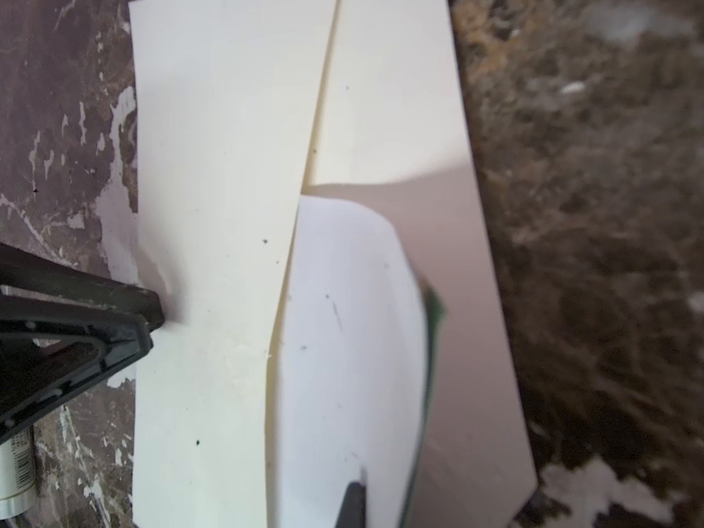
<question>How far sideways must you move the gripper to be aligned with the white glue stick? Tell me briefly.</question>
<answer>About 26.0 cm to the left.</answer>
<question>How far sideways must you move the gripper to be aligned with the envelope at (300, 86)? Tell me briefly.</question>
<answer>About 1.6 cm to the left.</answer>
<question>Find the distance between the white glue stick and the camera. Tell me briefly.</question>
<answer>The depth is 27.0 cm.</answer>
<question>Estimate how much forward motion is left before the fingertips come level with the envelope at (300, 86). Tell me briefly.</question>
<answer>5.2 cm in the pointing direction.</answer>
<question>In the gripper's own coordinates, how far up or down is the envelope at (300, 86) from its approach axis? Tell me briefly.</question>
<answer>Approximately 8.4 cm up.</answer>
